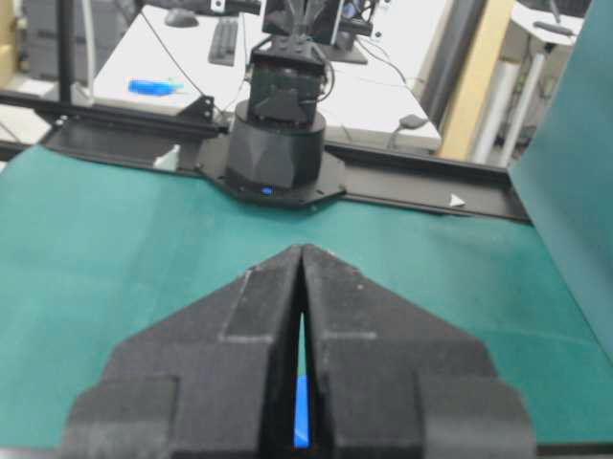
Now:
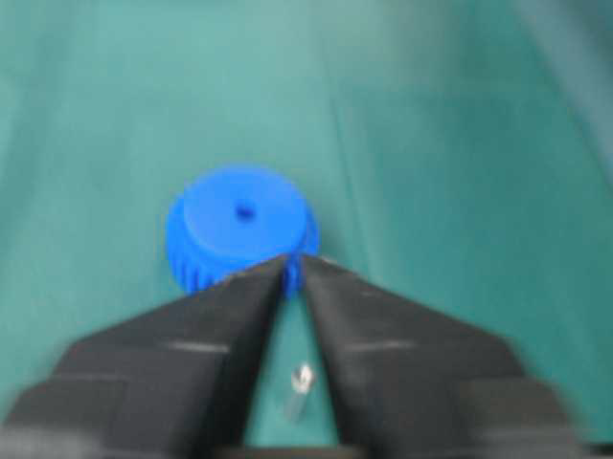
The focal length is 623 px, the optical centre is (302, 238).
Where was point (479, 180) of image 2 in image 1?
[539, 399]
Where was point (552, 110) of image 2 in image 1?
[602, 351]
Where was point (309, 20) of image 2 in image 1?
[398, 261]
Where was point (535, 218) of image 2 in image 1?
[589, 437]
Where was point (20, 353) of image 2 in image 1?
out of view
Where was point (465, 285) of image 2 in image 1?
out of view
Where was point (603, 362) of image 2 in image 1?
out of view
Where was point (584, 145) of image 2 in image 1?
out of view
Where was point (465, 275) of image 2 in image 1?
out of view
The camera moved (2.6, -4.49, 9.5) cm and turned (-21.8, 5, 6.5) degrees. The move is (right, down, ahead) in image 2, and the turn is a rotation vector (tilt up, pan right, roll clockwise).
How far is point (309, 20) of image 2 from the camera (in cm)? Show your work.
In image 1: (398, 261)
Lens distortion: small
Corrected for the turn = (398, 261) rotated by (21.8, -5, -6.5) degrees = (335, 8)
Parallax in x = 335 - 309 = 26 px
Pixels from centre = 335 - 302 = 33 px
Depth = (focal length * move right - pixels from centre * move ahead) / parallax = (623 * 2.6 - 33 * 9.5) / 26 = (1619.8 - 313.5) / 26 = 1306.3 / 26 = 50.2 cm
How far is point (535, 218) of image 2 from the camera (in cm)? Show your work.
In image 1: (589, 437)
Lens distortion: small
Corrected for the turn = (589, 437) rotated by (21.8, -5, -6.5) degrees = (522, 163)
Parallax in y = 163 - 218 = -55 px
Pixels from centre = 163 - 238 = -75 px
Depth = (focal length * move down - pixels from centre * move ahead) / parallax = (623 * (-4.49) - (-75) * 9.5) / (-55) = (-2797.27 - (-712.5)) / (-55) = -2084.77 / (-55) = 37.9 cm
